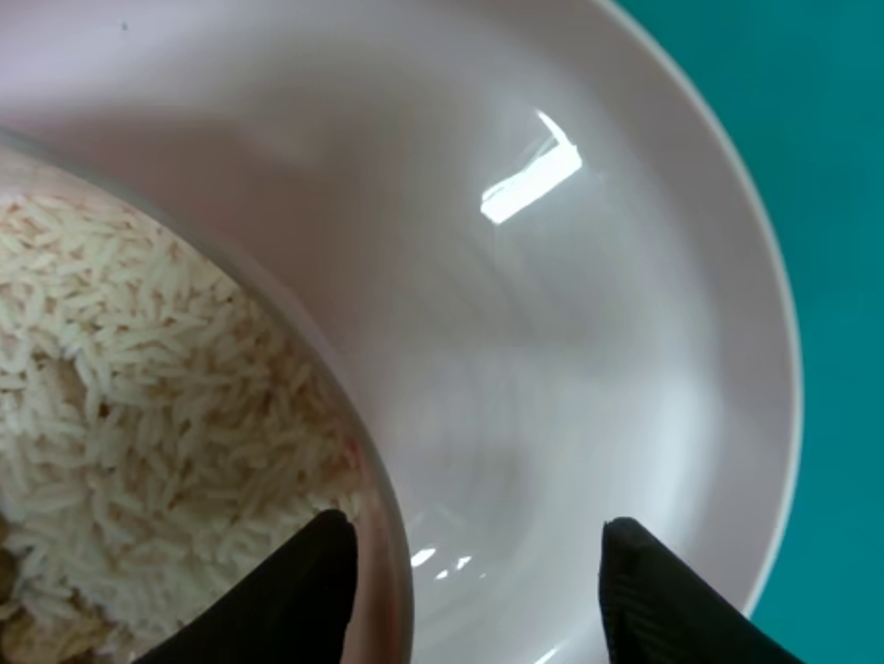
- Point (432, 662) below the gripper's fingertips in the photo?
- Yes.
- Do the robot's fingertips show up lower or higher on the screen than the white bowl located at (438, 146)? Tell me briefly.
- In the image, the robot's fingertips appear lower than the white bowl located at (438, 146).
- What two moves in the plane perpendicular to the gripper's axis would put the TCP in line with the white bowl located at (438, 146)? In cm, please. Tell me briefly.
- 0.7cm left and 5.3cm up, roughly.
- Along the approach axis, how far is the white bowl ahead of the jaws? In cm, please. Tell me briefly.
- Approx. 4.4cm.
